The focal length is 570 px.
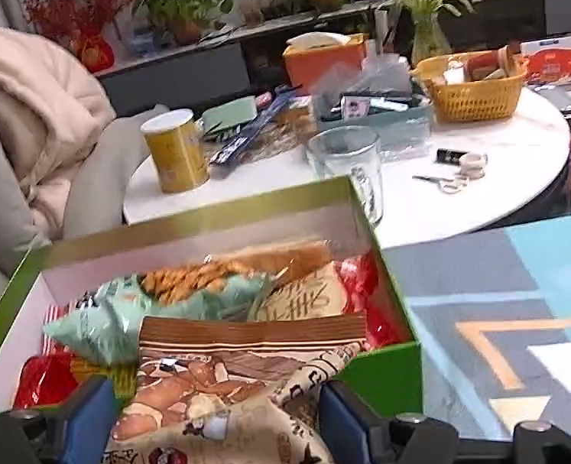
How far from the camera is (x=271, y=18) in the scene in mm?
2308

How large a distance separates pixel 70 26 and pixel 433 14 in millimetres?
1699

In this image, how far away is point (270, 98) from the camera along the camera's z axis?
1075 mm

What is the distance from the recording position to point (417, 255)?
44.3cm

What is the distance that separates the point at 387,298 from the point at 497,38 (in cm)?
227.0

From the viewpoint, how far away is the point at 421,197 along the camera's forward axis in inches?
28.46

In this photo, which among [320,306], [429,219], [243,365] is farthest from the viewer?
[429,219]

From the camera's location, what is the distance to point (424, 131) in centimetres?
82.1

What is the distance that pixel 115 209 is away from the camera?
0.871 m

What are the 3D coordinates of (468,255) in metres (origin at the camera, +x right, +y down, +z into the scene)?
(0.143, 0.017, 0.428)

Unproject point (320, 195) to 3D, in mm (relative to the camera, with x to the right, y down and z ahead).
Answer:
(27, -28, 442)

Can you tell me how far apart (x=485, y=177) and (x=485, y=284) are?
1.254 ft

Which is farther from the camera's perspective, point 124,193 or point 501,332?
point 124,193

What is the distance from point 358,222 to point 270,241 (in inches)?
2.89

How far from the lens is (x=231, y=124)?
3.346 ft

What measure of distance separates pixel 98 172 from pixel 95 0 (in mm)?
1650

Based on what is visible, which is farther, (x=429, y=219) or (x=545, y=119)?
(x=545, y=119)

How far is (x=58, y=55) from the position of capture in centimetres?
94.4

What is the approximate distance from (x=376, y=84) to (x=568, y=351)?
2.202 feet

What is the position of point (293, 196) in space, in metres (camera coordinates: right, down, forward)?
(0.007, -0.027, 0.441)

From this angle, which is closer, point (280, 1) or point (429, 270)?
point (429, 270)

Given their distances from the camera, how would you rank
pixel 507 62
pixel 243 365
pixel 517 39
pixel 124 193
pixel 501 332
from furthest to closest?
pixel 517 39
pixel 124 193
pixel 507 62
pixel 501 332
pixel 243 365

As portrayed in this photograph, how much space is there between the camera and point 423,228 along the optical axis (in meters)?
0.654
